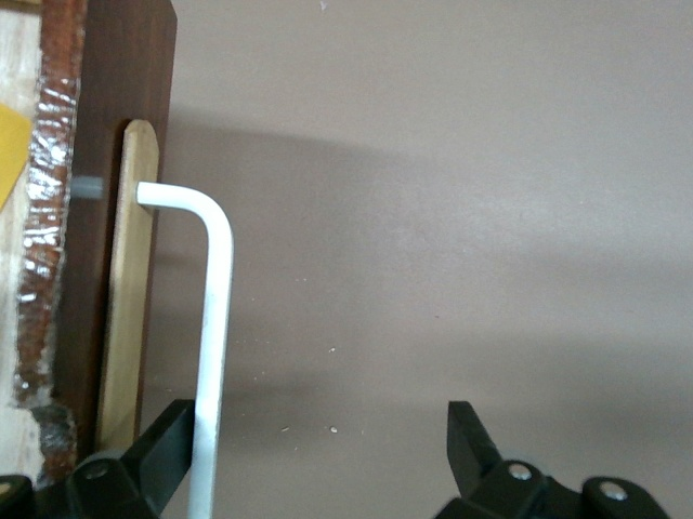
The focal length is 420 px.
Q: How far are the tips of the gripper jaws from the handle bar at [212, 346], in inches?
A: My estimate: 2.3 inches.
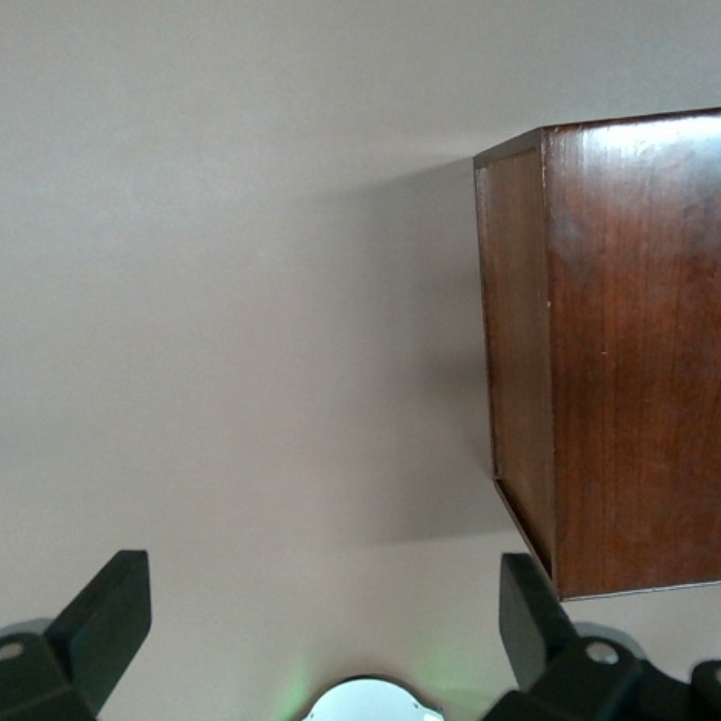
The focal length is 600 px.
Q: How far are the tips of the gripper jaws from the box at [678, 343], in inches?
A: My estimate: 13.4 inches.
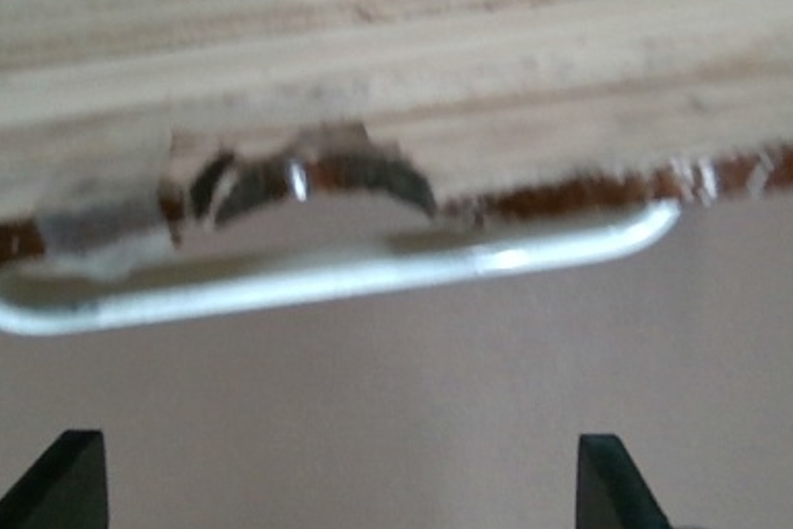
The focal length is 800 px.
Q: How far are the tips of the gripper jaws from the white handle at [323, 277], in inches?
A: My estimate: 4.0 inches.
